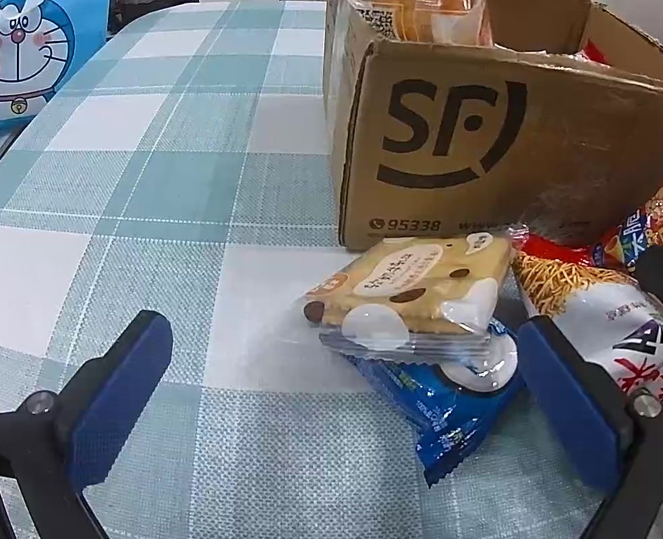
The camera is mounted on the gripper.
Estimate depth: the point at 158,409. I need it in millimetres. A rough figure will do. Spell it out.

One hundred forty-two millimetres

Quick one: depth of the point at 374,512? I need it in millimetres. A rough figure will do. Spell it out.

One hundred twenty-four millimetres

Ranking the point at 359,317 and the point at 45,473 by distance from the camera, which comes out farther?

The point at 359,317

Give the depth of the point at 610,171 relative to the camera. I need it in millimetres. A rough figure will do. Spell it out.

One hundred fifty-two millimetres

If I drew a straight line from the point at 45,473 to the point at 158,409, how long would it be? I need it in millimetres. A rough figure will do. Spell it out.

Ninety-four millimetres

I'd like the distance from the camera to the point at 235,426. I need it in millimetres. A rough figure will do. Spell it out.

One hundred forty-one millimetres

